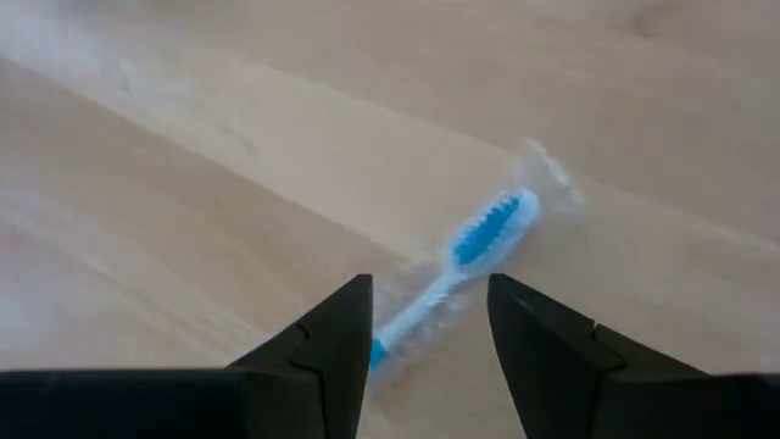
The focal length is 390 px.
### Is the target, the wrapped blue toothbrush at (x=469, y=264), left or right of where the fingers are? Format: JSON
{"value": "right"}

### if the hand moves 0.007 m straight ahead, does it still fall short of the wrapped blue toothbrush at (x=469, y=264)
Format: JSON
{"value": true}

